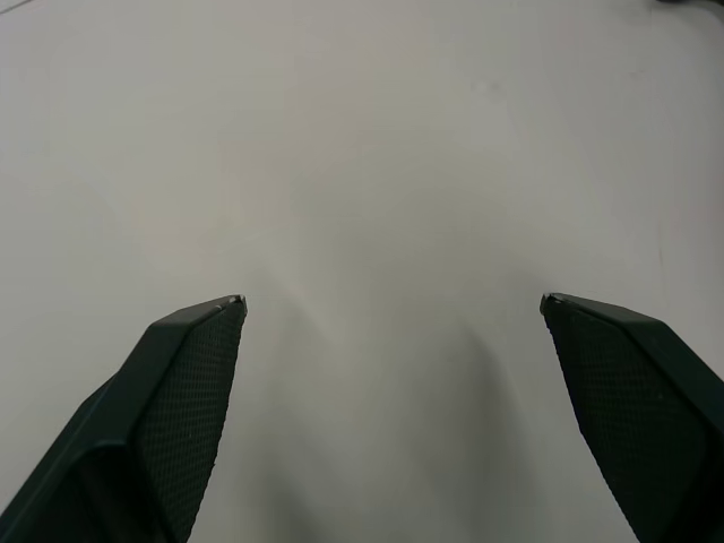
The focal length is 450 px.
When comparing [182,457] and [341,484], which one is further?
[341,484]

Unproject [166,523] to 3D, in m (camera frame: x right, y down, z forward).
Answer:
(-0.028, 0.036, 0.063)

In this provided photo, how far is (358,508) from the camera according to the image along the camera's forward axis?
4.15 inches

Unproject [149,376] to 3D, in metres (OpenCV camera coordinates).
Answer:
(-0.030, 0.015, 0.062)

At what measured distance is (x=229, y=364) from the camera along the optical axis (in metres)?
0.091

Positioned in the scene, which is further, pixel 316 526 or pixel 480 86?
pixel 480 86

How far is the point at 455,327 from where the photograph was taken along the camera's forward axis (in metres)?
0.123

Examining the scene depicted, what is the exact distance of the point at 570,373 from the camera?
8.9 cm

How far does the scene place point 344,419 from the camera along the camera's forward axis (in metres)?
0.115

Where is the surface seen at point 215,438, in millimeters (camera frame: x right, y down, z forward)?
(-27, 31, 82)

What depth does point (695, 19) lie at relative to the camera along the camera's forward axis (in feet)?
0.539

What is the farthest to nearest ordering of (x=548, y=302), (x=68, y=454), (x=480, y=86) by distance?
(x=480, y=86)
(x=548, y=302)
(x=68, y=454)

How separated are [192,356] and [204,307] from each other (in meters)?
0.017

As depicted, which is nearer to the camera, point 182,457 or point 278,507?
point 182,457

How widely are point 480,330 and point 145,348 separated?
85mm

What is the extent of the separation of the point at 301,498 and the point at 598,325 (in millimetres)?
78

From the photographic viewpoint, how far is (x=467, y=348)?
12.0cm

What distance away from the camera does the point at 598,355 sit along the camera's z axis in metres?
0.078

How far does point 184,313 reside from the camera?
0.266 ft

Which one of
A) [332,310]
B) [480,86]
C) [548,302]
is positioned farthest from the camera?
[480,86]

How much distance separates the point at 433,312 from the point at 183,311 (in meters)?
0.068

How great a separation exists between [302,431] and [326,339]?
0.025 metres
